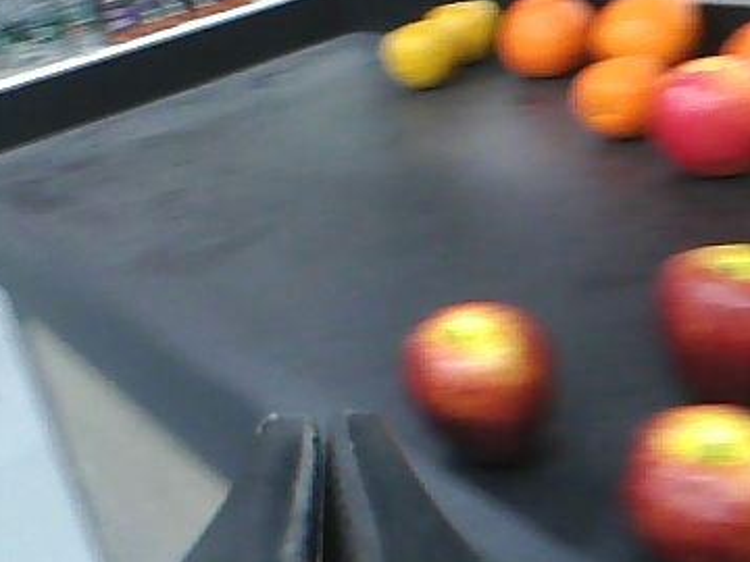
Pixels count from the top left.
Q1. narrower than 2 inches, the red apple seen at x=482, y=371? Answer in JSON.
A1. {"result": false}

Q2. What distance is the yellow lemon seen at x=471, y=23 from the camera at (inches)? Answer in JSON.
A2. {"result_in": 48.9}

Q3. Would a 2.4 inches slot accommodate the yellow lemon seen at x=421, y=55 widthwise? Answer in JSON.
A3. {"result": false}

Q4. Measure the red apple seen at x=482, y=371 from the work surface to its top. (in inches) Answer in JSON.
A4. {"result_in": 3.4}

